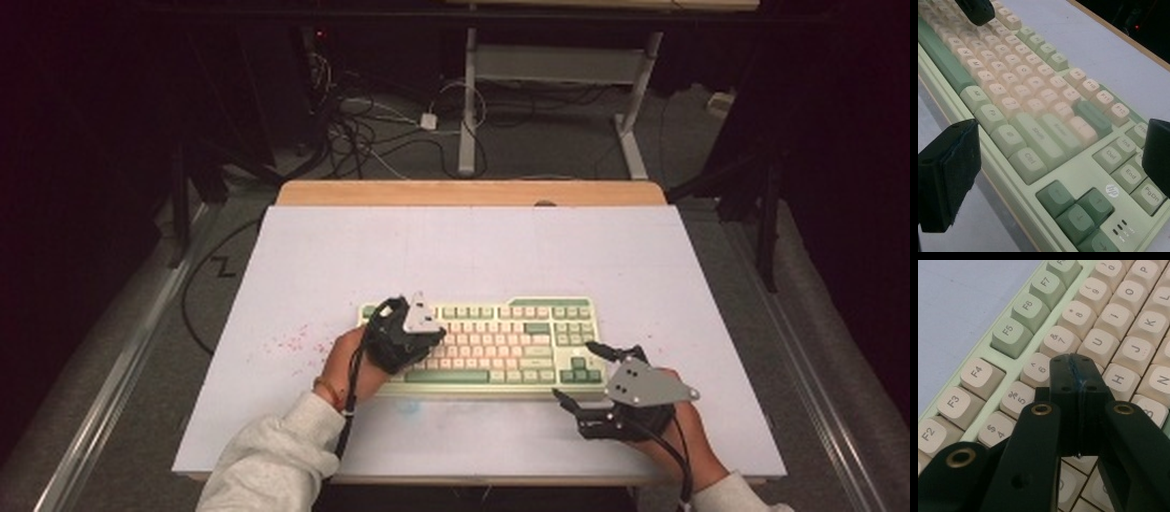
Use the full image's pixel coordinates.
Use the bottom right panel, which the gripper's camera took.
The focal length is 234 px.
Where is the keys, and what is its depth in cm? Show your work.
Location: (1122, 375)
Opposite edges: (1105, 374), (1134, 390)
Apparent span = sqrt((1134 - 1105)^2 + (390 - 374)^2) = 33 px
Physical span ≈ 1.6 cm
Depth = focal length * physical span / apparent span = 234 * 1.6 / 33 = 11.3 cm
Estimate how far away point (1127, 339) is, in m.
0.123
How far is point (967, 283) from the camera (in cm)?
20.6
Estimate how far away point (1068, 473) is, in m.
0.102
